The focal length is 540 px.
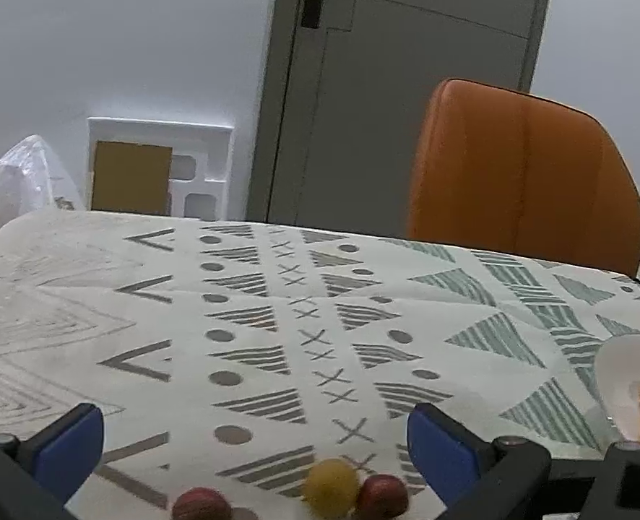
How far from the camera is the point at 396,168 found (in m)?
1.78

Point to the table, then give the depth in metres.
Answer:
(91, 321), 0.325 metres

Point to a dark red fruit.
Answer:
[201, 514]

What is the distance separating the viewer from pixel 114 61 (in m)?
1.49

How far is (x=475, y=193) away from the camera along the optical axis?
772 mm

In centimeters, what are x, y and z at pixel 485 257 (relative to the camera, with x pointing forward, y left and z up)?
(53.9, -17.2, 0.4)

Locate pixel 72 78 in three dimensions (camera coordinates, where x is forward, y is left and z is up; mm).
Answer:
(1488, 759, 580)

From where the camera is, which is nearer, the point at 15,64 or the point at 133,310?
the point at 133,310

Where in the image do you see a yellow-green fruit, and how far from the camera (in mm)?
(331, 488), 225 mm

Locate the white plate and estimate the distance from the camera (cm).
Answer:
[625, 362], 35.3 cm

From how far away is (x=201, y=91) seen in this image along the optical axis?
158.0 centimetres

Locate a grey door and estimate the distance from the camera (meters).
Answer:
(414, 10), 1.556 meters

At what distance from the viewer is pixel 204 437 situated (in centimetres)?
24.9

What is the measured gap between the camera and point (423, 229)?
70.5cm

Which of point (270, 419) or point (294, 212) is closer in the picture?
point (270, 419)

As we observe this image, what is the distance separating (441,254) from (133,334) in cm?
31.9

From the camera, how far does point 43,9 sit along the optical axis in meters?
1.38

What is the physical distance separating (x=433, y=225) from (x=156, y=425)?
531 millimetres

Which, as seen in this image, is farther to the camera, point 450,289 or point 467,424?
point 450,289

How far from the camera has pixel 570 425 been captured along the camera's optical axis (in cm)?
31.6

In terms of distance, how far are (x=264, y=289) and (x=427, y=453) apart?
28.8cm

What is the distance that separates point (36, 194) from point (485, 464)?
1543mm
